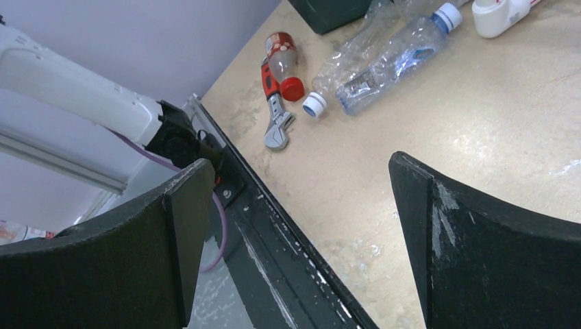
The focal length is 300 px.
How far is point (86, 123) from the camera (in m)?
0.657
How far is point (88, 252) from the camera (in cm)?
6.4
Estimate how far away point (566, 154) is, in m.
0.275
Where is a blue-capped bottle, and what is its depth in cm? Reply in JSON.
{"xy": [418, 41], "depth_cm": 39.5}
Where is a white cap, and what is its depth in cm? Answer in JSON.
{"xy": [315, 103], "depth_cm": 44.4}
